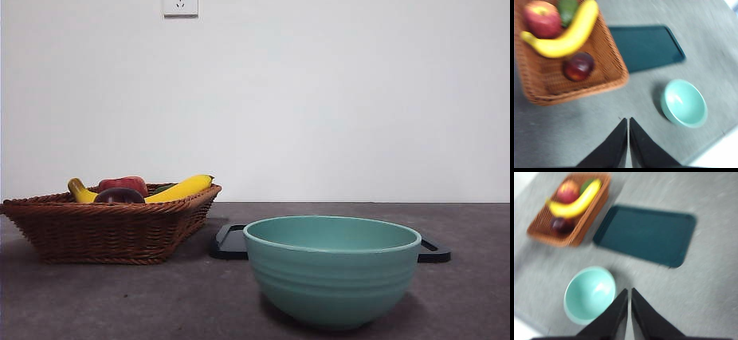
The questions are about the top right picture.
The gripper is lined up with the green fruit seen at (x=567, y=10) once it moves 14cm to the left and 10cm up.
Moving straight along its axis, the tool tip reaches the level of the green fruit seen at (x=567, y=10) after 30cm.
